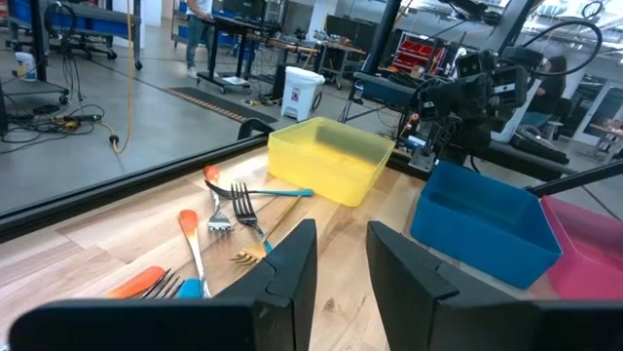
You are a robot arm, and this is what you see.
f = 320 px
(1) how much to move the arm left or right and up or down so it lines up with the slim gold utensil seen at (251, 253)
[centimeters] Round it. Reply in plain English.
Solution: Needs 8 cm left and 14 cm down to point at the slim gold utensil seen at (251, 253).
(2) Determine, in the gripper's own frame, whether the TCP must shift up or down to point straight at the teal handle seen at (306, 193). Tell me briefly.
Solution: Move the gripper down.
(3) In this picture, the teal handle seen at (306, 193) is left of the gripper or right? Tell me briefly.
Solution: Left for the teal handle seen at (306, 193).
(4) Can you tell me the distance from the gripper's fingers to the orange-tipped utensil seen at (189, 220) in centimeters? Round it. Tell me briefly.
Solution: Looks like 31 cm.
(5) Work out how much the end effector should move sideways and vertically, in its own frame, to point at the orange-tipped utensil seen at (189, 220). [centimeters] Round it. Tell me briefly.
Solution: It's 16 cm left and 12 cm down.
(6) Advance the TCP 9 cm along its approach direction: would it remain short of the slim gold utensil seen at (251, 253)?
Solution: Yes
